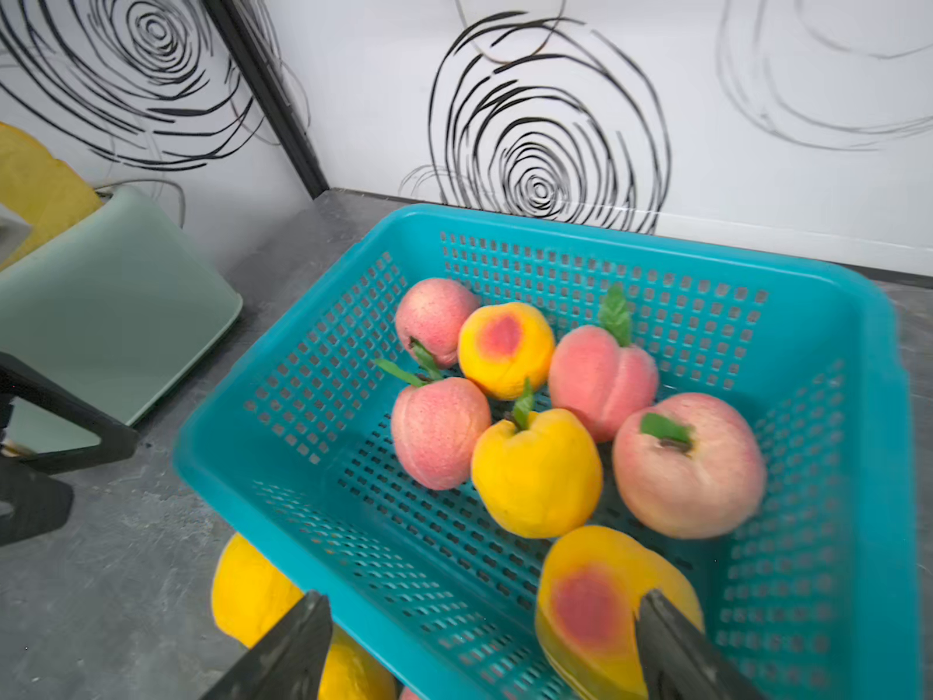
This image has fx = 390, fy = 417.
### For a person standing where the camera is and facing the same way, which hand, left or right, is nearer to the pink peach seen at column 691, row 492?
Right.

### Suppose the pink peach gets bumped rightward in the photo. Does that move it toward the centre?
No.

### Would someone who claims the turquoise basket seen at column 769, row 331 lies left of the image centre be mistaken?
Yes.

